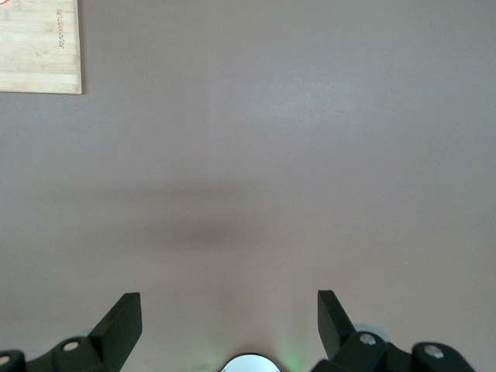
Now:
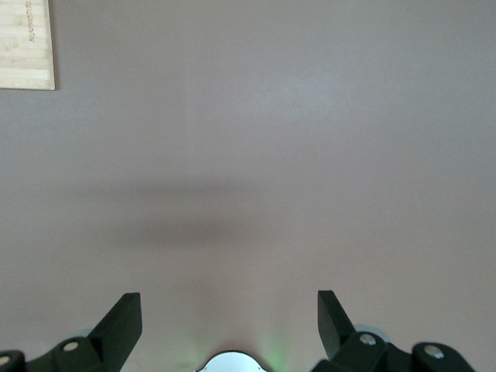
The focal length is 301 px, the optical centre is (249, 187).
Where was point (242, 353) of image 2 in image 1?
[260, 356]
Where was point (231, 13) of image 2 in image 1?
[255, 19]
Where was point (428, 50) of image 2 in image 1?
[451, 55]
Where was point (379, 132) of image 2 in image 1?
[400, 137]
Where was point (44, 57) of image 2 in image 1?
[73, 63]
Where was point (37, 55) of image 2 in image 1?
[66, 60]
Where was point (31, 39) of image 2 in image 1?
[61, 45]
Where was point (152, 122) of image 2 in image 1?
[175, 126]
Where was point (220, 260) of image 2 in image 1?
[240, 262]
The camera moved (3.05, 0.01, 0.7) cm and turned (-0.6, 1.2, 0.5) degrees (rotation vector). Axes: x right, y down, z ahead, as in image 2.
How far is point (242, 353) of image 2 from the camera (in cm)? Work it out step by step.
Same point in image 1: (260, 356)
Lens distortion: small
With the camera's turn undone = (260, 356) rotated by (0.6, -1.2, -0.5) degrees = (255, 352)
Shift in x = 255 − 242 = 13 px
Pixels from centre = 255 − 249 = 6 px
Depth = (focal length × move right − pixels from centre × move ahead) / shift = (301 × 3.05 − 6 × 0.7) / 13 = (918.05 − 4.2) / 13 = 913.85 / 13 = 70.3 cm
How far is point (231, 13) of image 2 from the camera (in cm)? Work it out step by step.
Same point in image 1: (255, 19)
Lens distortion: small
With the camera's turn undone = (255, 19) rotated by (0.6, -1.2, -0.5) degrees = (247, 15)
Shift in x = 247 − 231 = 16 px
Pixels from centre = 247 − 249 = -2 px
Depth = (focal length × move right − pixels from centre × move ahead) / shift = (301 × 3.05 − (-2) × 0.7) / 16 = (918.05 − (-1.4)) / 16 = 919.45 / 16 = 57.5 cm
